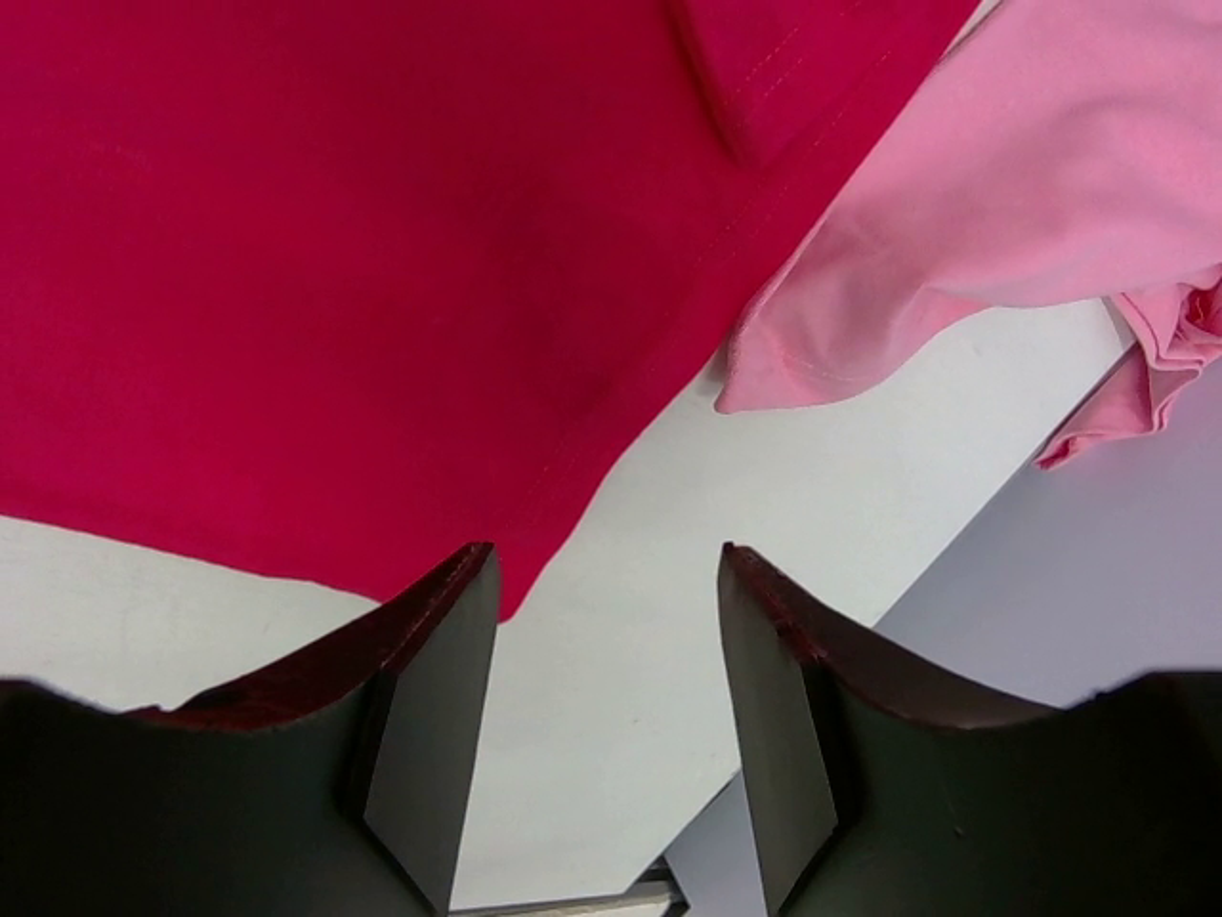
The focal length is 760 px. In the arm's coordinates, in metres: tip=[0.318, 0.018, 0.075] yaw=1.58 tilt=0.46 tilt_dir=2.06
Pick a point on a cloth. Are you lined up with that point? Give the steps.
Cloth: pixel (1045, 172)
Where the gripper would land: (497, 384)
Offset right in the picture ≈ 0.156 m
Offset up in the picture ≈ 0.042 m
Picture right, in the arm's axes = (cos(yaw), sin(yaw)) = (cos(1.58), sin(1.58)) = (-0.009, 1.000)
Picture up, in the arm's axes = (-sin(yaw), cos(yaw)) = (-1.000, -0.009)
Move = offset right × picture right + offset up × picture up = 0.156 × (-0.009, 1.000) + 0.042 × (-1.000, -0.009) = (-0.043, 0.156) m
Goal = tip + move = (0.318, 0.018) + (-0.043, 0.156) = (0.275, 0.174) m
Distance to move = √((-0.043)² + 0.156²) = 0.162 m
Lined up (within 0.02 m)? 0.162 ≥ 0.02, so no
